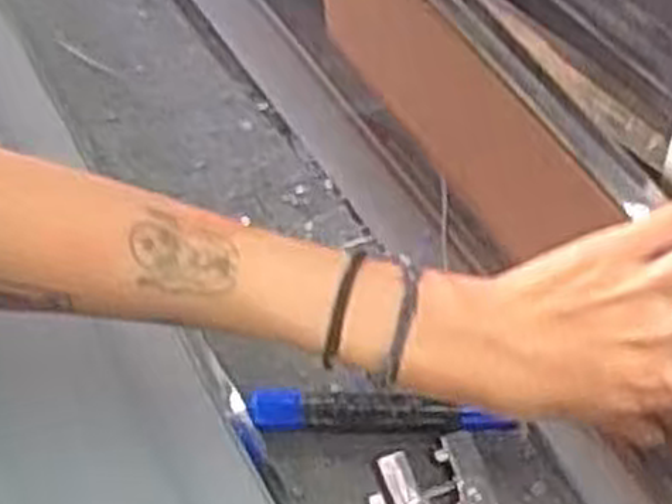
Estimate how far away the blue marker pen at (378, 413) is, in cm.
55.8
